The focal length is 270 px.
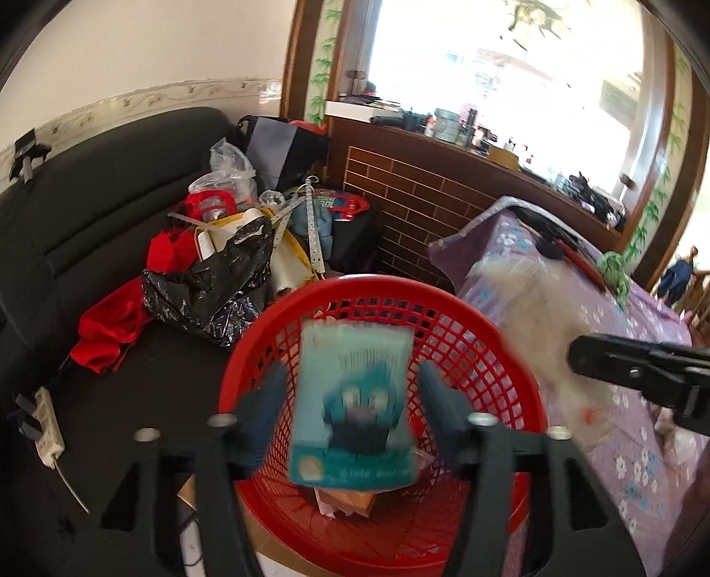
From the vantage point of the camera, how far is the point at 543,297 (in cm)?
31.0

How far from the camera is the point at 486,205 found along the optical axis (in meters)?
0.776

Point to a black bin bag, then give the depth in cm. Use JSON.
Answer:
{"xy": [222, 284], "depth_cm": 51.0}

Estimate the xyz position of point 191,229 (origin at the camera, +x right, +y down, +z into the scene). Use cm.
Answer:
(-46.3, -18.9, 66.5)

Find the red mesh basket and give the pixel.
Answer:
(466,306)

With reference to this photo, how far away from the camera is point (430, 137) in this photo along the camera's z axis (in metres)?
0.776

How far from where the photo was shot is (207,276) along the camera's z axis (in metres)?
0.529

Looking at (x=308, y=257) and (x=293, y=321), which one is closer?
(x=293, y=321)

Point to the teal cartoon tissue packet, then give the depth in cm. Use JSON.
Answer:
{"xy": [353, 400], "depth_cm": 10.8}

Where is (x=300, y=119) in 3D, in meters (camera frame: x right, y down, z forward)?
(-0.250, -0.829, 1.076)

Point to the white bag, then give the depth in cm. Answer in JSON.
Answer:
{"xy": [523, 311], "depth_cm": 27.9}

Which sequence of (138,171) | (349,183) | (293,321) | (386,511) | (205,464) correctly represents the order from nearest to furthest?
(205,464), (293,321), (386,511), (138,171), (349,183)

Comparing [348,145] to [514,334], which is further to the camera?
[348,145]

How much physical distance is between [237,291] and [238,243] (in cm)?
10.8

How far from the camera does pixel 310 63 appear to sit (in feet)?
2.943

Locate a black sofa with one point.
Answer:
[88, 222]

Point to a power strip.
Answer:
[42, 422]

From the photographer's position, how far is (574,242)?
0.470m

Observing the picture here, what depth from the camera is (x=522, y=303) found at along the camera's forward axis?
11.45 inches

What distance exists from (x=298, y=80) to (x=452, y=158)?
30.77 inches

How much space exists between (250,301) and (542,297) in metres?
0.496

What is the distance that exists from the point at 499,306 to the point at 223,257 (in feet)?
1.696

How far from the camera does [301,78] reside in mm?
924
